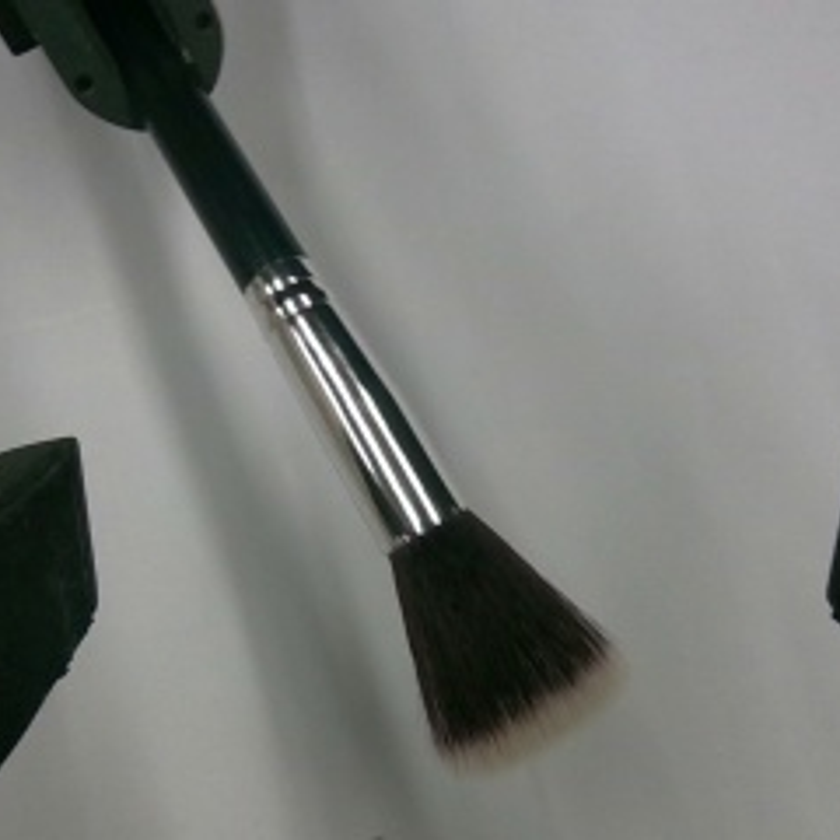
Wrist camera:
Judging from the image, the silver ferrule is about 45 mm long.
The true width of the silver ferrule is 11 mm.
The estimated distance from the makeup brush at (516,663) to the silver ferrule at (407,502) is 25 mm.
